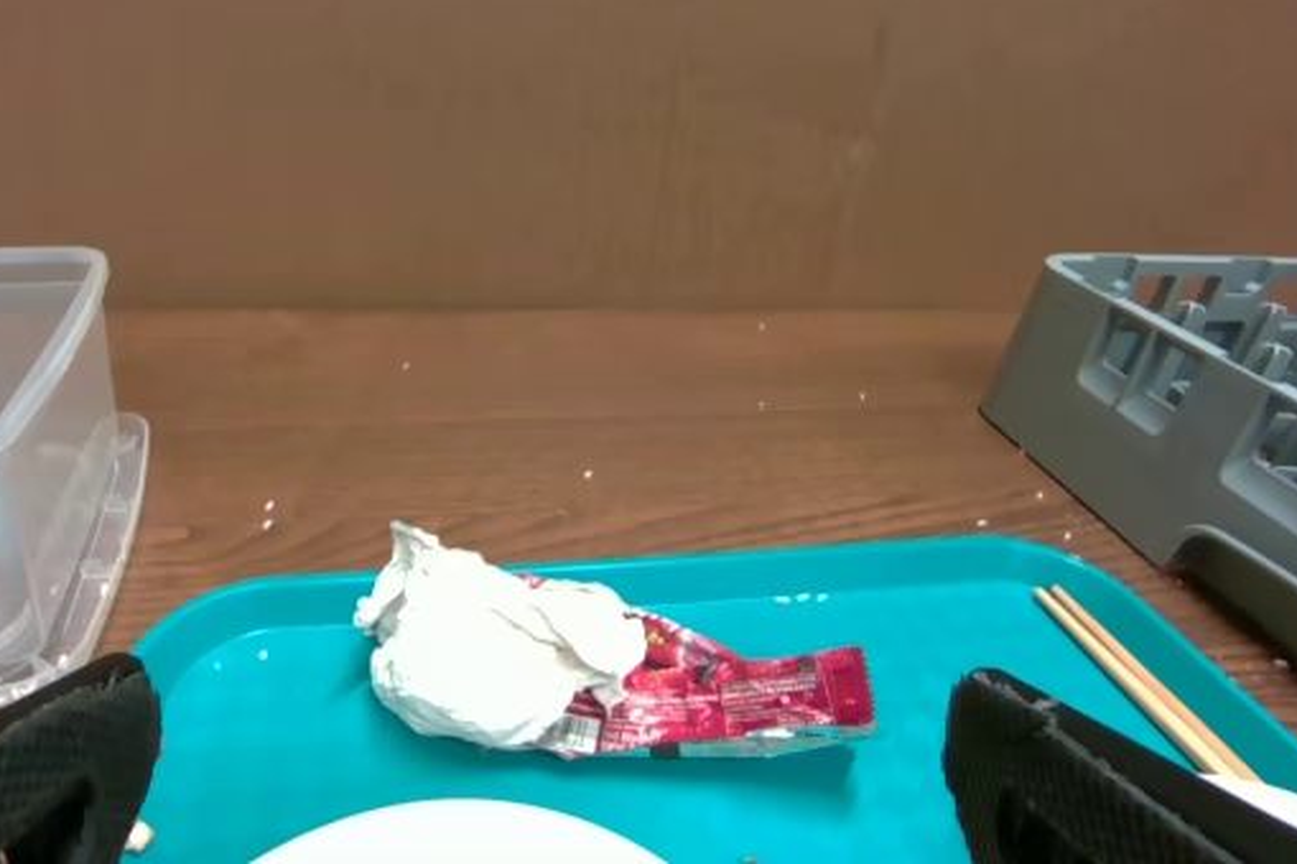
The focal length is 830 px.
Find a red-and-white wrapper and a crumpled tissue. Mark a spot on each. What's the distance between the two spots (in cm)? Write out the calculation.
Red-and-white wrapper: at (730, 697), depth ≈ 28.0 cm
Crumpled tissue: at (490, 661), depth ≈ 27.0 cm
Difference across the image ≈ 8.2 cm
Depth difference = 28.0 - 27.0 = 1.0 cm
Total distance = sqrt(difference across the image^2 + depth difference^2) = sqrt(8.2^2 + 1.0^2) = 8.3 cm
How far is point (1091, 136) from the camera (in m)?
0.628
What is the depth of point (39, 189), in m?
0.535
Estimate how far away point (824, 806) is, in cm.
27.3
